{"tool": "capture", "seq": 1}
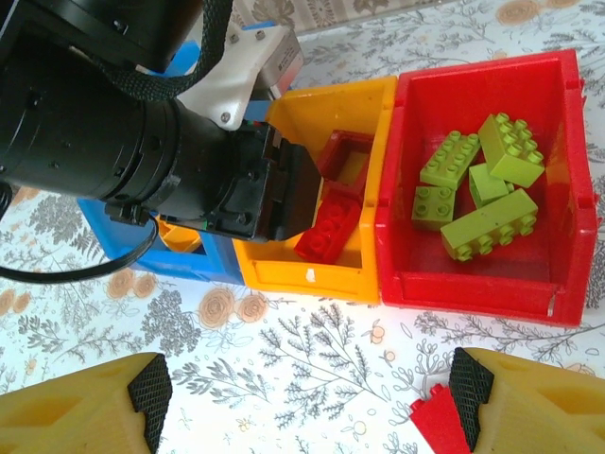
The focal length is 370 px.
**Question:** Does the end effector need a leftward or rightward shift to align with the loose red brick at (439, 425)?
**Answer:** right

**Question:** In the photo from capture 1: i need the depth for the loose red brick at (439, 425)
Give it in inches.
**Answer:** ~8.6 inches

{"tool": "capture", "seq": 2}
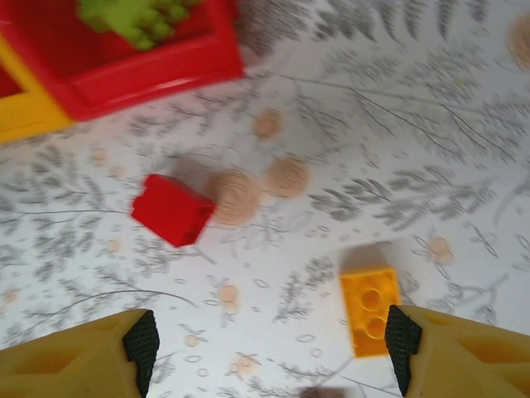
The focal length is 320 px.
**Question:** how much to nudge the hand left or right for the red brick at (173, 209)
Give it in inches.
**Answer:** left 2.3 inches

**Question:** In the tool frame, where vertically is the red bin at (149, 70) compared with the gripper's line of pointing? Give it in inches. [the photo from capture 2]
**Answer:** up 2.3 inches

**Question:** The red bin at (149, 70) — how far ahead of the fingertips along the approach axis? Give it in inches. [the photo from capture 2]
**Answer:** ~5.4 inches

